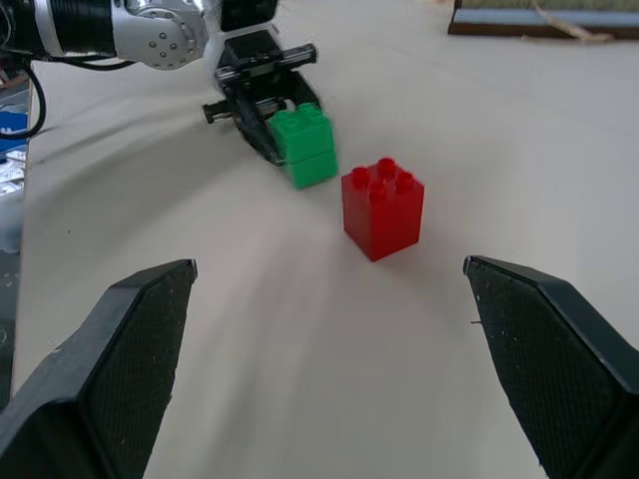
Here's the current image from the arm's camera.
The distance between the lens and the red cube at pixel <381, 209> is 7.4 inches.
Between the point at <378, 248> and the point at <517, 348>, the one more in the foreground is the point at <517, 348>.
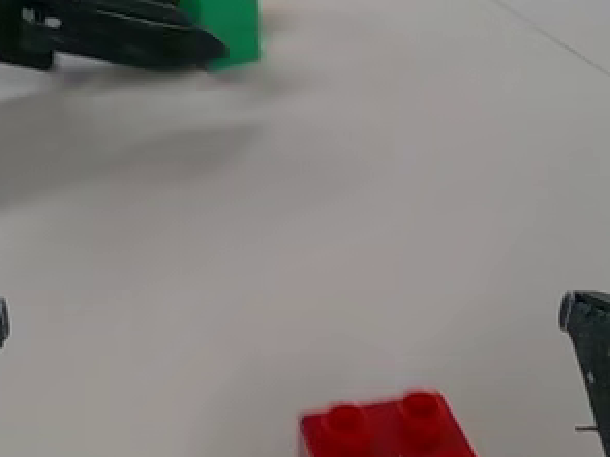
The distance between the lens and the point at <21, 127> is 14.0 inches.
